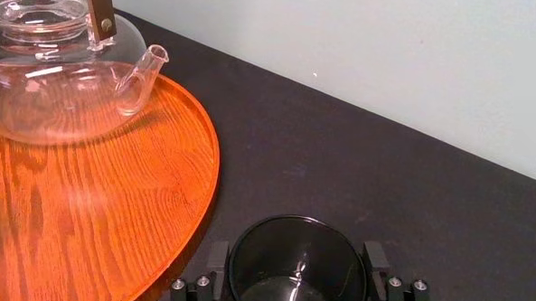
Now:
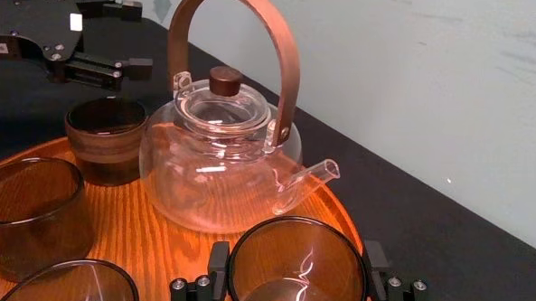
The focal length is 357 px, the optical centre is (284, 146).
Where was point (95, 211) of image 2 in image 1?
out of view
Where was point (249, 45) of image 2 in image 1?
out of view
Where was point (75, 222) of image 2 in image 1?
out of view
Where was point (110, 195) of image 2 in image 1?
out of view
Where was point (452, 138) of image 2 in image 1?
[308, 31]
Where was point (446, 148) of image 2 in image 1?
[306, 42]
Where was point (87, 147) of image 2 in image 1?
out of view
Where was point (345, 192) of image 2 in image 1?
[212, 97]
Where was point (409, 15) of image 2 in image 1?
out of view
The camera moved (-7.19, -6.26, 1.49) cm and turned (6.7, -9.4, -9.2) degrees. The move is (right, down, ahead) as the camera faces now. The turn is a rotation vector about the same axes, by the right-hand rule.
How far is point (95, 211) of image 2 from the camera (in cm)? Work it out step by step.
Same point in image 1: out of view, so can't triangulate
Depth ≈ 30.0 cm
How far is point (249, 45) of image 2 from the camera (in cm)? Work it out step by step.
Same point in image 1: out of view, so can't triangulate
Depth ≈ 57.9 cm
